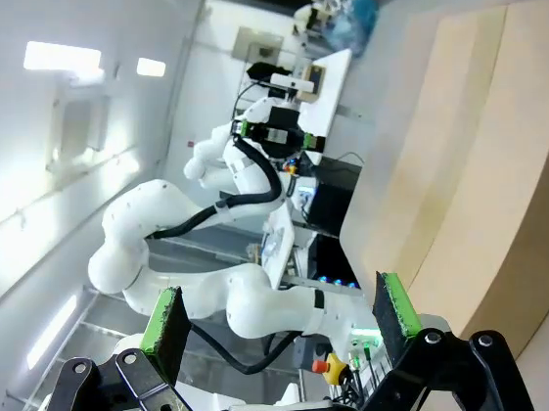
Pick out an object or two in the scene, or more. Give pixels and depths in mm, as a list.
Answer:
- box (480, 180): 274 mm

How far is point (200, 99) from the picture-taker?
5.22 meters

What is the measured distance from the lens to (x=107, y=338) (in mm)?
3296

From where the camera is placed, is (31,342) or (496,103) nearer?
(496,103)

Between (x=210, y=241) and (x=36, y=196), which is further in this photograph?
(x=210, y=241)

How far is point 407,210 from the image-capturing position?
0.40 m

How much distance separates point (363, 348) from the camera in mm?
793

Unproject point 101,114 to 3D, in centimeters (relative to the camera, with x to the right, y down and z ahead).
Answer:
(-153.8, -81.8, 286.0)

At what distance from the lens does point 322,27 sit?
435.6 centimetres

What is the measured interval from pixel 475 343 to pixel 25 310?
2.91m

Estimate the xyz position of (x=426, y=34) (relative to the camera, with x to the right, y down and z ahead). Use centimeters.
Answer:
(32.1, -35.8, 64.7)

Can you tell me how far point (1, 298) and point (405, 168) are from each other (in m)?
2.50

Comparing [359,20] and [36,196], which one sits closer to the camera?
[36,196]

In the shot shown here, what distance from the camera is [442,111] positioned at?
36.0 centimetres

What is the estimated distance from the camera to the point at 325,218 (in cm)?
187.6

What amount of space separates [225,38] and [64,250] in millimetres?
3815

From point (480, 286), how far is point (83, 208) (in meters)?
3.28

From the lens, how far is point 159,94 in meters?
4.30
